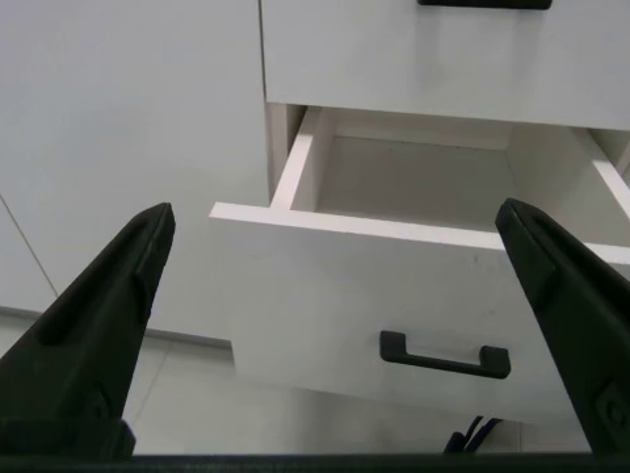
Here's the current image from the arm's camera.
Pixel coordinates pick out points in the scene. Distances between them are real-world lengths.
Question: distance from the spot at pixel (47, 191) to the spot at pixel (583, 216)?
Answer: Estimated: 62.9 cm.

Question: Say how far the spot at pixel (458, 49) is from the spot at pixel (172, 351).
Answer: Just about 68.5 cm.

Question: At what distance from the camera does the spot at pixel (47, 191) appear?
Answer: Estimated at 54.7 cm.

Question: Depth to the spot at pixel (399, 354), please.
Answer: Close to 33.4 cm.

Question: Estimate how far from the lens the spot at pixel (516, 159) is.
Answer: I'd estimate 63.4 cm.

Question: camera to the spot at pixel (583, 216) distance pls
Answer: I'd estimate 43.7 cm.

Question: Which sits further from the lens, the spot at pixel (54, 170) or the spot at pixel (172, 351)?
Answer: The spot at pixel (172, 351) is the more distant one.

